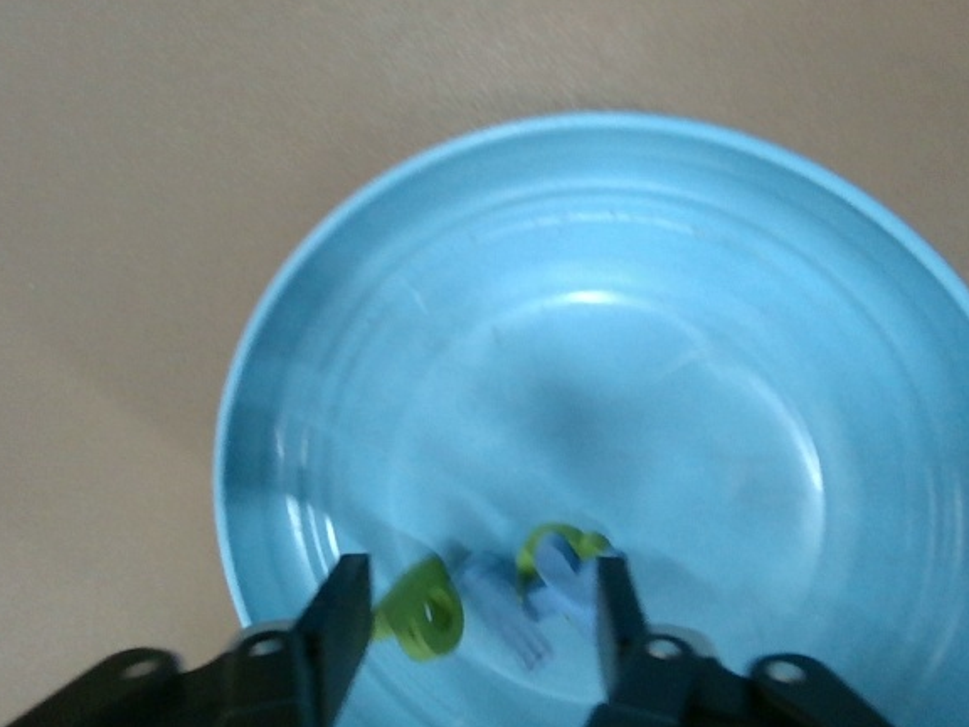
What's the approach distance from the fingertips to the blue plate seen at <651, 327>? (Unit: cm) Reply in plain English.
Along the gripper's pointing direction, the blue plate seen at <651, 327> lies ahead of the fingertips by 0.6 cm.

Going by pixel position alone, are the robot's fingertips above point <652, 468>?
No.

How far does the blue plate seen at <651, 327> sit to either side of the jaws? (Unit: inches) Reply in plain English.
The left-right offset of the blue plate seen at <651, 327> with respect to the end effector is 1.7 in right.

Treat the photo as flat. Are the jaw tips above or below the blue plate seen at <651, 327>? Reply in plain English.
The jaw tips appear below the blue plate seen at <651, 327> in the photo.

